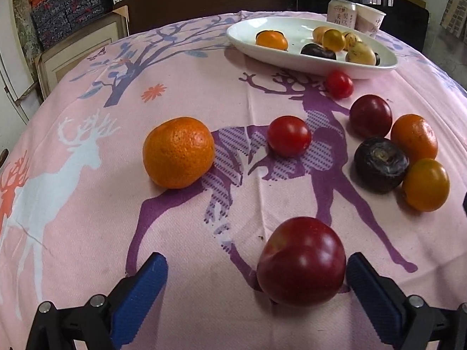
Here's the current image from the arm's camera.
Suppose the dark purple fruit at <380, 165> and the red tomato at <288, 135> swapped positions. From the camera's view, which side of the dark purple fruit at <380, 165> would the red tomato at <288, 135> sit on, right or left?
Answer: right
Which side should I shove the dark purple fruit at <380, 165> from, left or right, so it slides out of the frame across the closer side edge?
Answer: left
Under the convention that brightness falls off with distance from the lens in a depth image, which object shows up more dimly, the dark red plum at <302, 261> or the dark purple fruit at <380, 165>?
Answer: the dark purple fruit
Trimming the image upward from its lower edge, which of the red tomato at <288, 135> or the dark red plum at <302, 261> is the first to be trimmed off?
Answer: the dark red plum
